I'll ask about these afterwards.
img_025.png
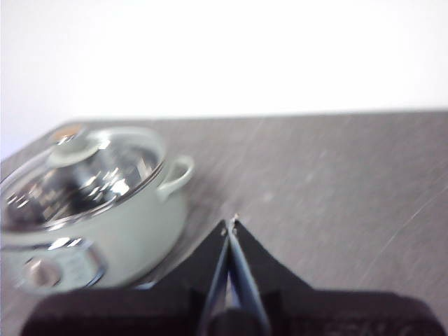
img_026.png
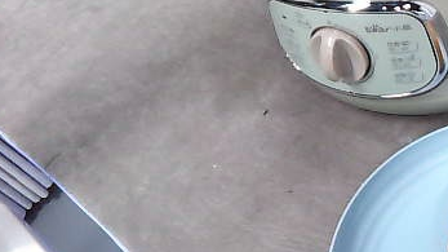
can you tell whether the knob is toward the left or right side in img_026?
right
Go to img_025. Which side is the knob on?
left
